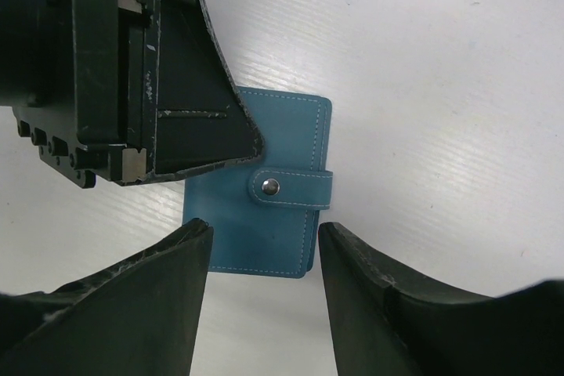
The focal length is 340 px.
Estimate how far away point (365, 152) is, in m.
0.202
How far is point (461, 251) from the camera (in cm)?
21.0
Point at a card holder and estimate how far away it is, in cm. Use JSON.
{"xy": [259, 200], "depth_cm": 18.5}
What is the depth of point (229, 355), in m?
0.218
